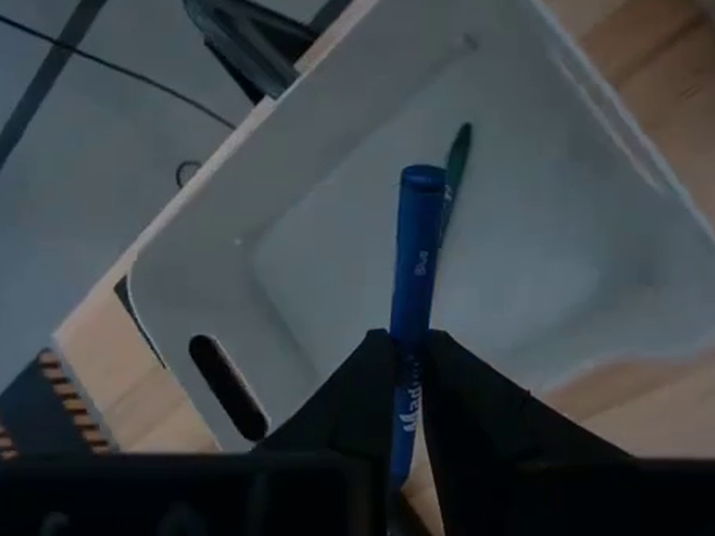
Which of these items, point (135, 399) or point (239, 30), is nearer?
point (239, 30)

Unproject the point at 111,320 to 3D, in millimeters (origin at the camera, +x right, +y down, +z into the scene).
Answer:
(-168, 36, 352)

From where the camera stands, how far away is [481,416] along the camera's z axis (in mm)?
69

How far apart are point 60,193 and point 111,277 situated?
145.2 cm

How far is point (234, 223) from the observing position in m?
0.24

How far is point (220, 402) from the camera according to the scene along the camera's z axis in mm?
238

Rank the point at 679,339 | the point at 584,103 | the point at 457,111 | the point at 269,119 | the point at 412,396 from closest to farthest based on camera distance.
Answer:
1. the point at 412,396
2. the point at 679,339
3. the point at 269,119
4. the point at 584,103
5. the point at 457,111

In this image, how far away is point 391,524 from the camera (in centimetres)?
27.3

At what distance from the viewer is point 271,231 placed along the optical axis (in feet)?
0.90

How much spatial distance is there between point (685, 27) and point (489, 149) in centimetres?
8.3

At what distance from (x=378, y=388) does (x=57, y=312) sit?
6.226ft

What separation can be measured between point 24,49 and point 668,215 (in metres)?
1.85

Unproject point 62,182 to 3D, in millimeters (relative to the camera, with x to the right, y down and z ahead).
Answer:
(-891, -258, 1560)

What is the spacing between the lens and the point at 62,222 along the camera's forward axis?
1.59m

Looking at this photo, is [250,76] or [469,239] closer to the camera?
[250,76]

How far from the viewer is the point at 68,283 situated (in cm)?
163.9

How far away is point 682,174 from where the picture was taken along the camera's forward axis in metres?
0.20

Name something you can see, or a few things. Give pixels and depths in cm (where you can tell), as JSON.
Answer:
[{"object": "blue pen", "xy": [412, 283], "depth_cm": 9.4}, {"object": "dark green pen", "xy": [456, 163]}]
